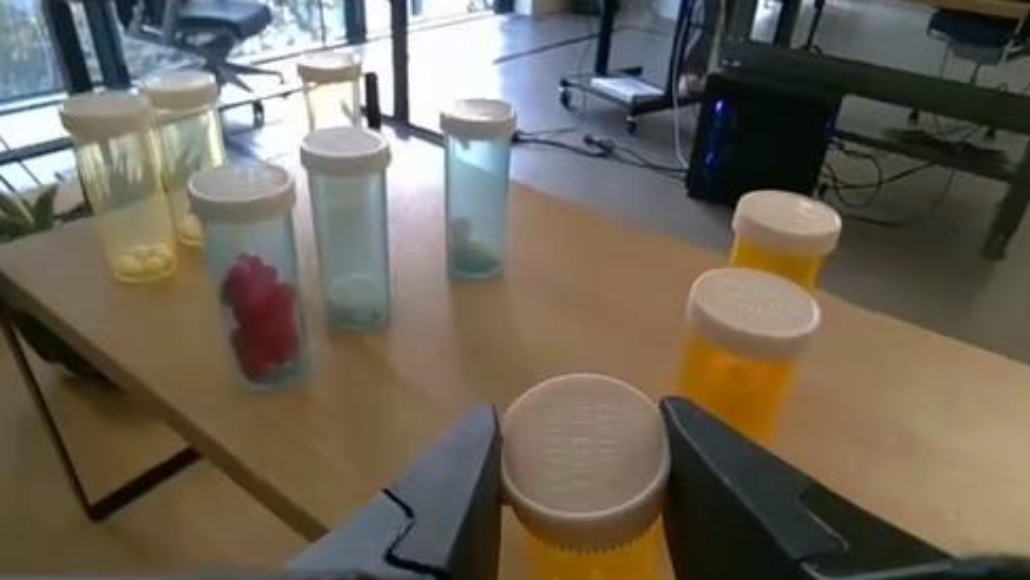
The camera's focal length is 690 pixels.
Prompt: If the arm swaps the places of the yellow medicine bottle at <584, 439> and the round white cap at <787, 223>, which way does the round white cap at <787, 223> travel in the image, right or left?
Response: Left

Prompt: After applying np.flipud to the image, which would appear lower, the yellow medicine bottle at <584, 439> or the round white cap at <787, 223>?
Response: The round white cap

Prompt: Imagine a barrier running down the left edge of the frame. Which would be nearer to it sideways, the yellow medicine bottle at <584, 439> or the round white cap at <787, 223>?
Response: The yellow medicine bottle

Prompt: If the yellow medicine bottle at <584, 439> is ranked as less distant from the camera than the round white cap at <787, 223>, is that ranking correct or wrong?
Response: Correct

